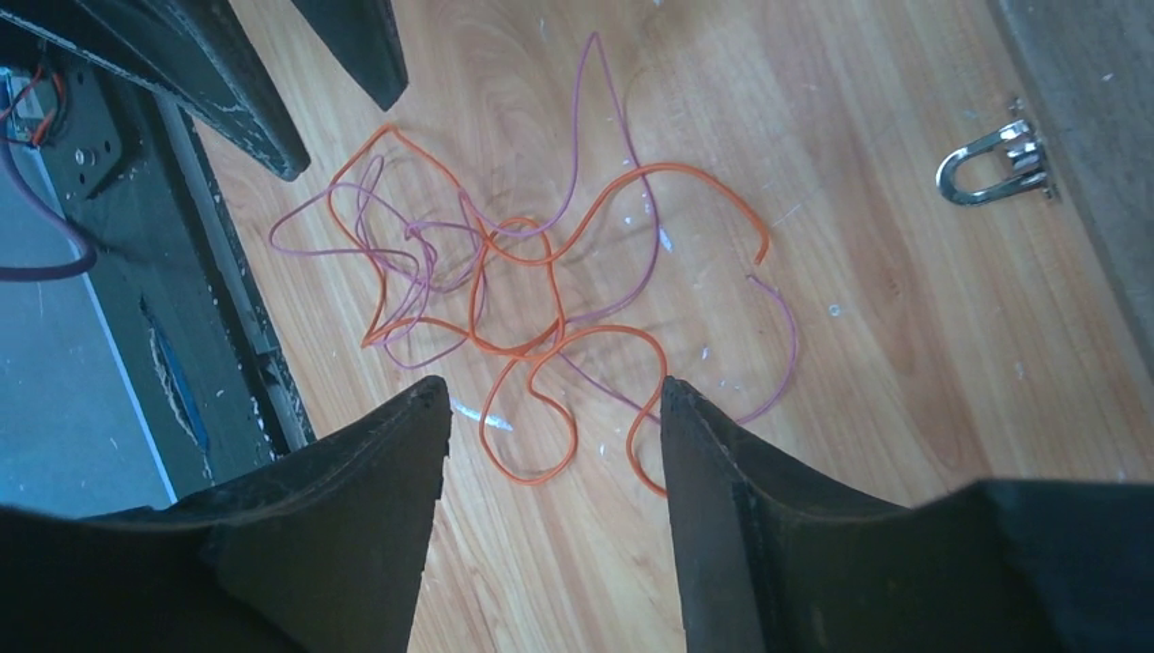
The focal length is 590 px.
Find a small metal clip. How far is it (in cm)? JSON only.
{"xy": [1015, 135], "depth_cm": 13.3}
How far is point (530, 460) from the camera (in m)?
0.229
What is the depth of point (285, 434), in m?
0.322
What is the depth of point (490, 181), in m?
0.212
